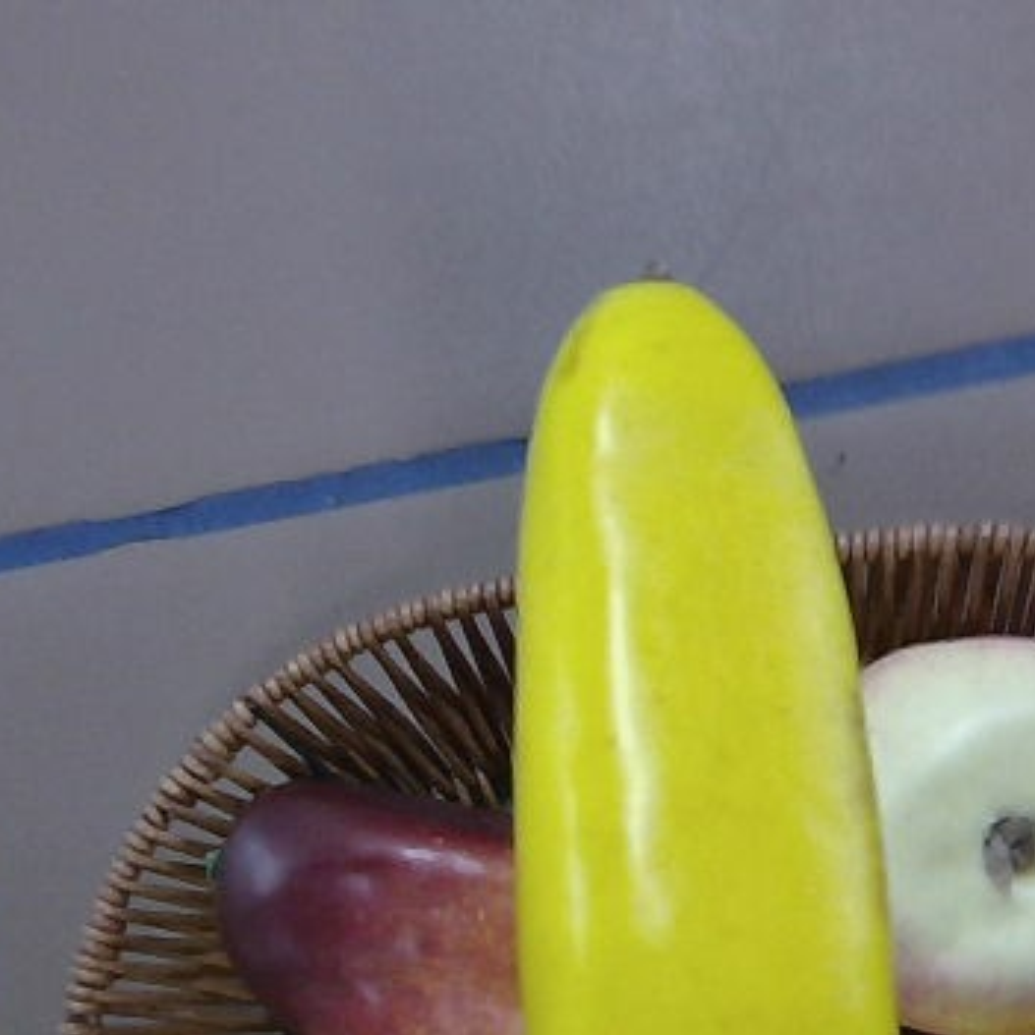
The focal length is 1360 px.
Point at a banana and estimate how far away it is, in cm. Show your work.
Location: (709, 974)
Opposite edges: (521, 858), (877, 842)
Apparent size = √((877 - 521)² + (858 - 842)²) = 356 px
Real size ≈ 3.1 cm
Depth = focal length × real size / apparent size = 1360 × 3.1 / 356 = 11.8 cm
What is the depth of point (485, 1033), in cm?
27.5
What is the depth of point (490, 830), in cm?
28.9
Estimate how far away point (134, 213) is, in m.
0.37
